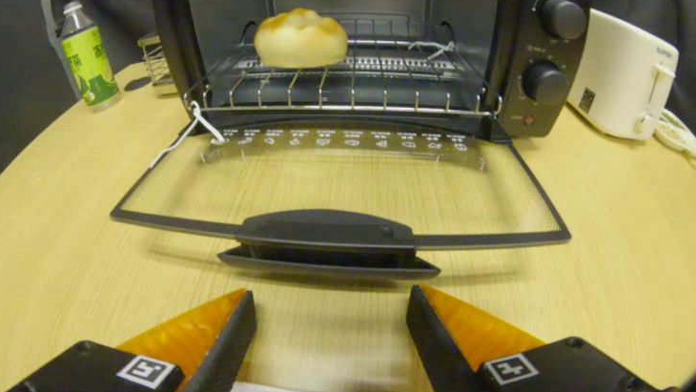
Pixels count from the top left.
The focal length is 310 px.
Relative to the camera, the toaster oven at (370, 41) sits at a depth of 36.8 cm.
Taking depth into account, the toaster oven at (370, 41) and the spot at (117, 174) are 36.5 cm apart.
From where the picture was taken, the spot at (404, 18) is about 34.3 cm away.
The z-distance from the camera to the spot at (359, 120) is 25.0 cm.
The distance between the camera and the spot at (179, 210) comes out to 20.2 cm.
The distance between the camera and the spot at (220, 8) comes out to 22.6 cm.
When the spot at (375, 41) and the spot at (117, 174) are compared by distance to the camera, the closer is the spot at (117, 174).
